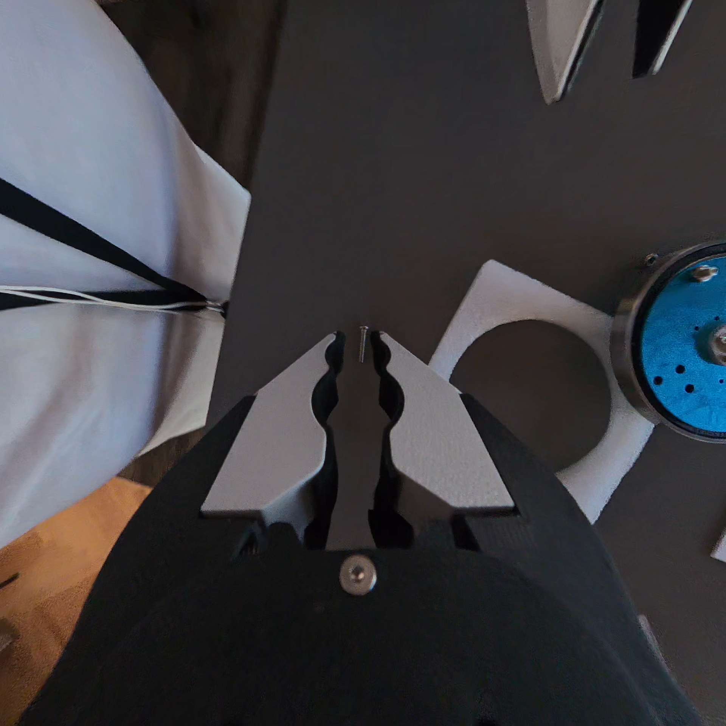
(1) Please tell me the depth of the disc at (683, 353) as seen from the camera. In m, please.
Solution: 0.141
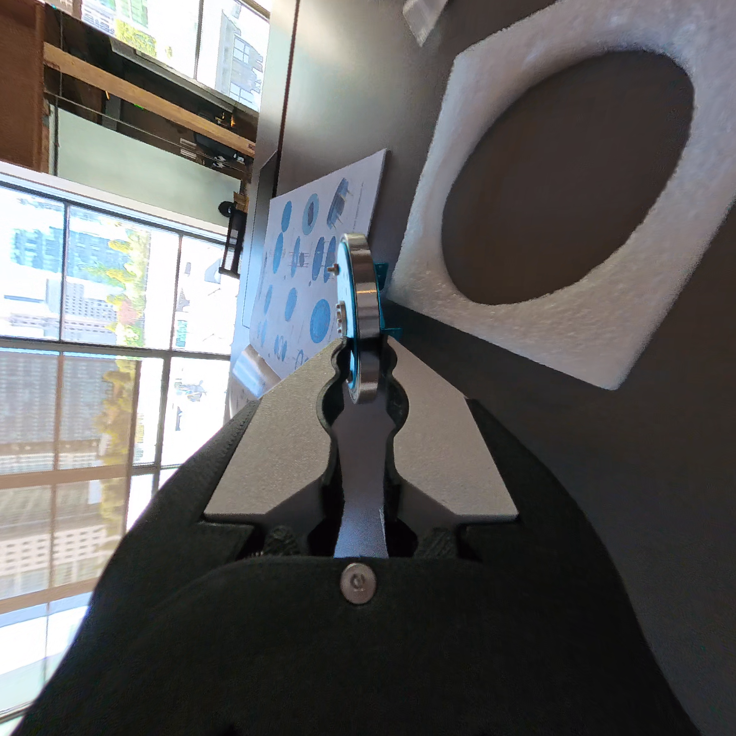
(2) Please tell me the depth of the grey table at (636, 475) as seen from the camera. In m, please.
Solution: 0.091
